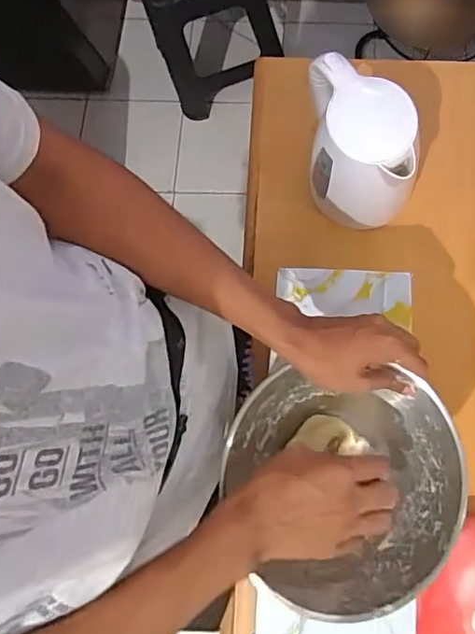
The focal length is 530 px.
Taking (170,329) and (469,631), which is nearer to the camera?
(170,329)

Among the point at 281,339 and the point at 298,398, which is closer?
the point at 281,339

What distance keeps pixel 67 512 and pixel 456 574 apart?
1.533ft

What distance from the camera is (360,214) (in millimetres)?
691

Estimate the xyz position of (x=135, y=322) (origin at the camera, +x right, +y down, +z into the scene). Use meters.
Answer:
(-0.071, -0.001, 0.423)

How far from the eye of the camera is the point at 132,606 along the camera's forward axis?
0.430 m

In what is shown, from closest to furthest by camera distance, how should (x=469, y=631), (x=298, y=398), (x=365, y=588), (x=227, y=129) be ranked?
(x=365, y=588), (x=298, y=398), (x=469, y=631), (x=227, y=129)

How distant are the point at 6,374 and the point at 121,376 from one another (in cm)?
10.1

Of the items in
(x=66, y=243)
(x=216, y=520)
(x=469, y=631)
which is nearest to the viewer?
(x=66, y=243)

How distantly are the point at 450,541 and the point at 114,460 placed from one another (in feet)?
0.997

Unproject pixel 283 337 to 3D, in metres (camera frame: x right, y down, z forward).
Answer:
(0.044, 0.014, 0.476)

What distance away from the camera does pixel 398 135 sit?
1.754 feet

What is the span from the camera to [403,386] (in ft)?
1.678

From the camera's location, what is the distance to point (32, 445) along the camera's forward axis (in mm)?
328

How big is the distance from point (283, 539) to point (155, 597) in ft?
0.334

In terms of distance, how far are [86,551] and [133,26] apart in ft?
5.605

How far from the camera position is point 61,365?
1.108ft

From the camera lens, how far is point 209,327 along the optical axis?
1.764 feet

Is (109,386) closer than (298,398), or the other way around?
(109,386)

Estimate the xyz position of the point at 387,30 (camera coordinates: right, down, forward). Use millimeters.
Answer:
(459, -889, 1446)

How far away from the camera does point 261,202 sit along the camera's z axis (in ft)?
2.537

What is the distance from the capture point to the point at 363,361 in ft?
1.587

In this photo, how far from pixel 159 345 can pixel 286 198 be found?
40.8 cm
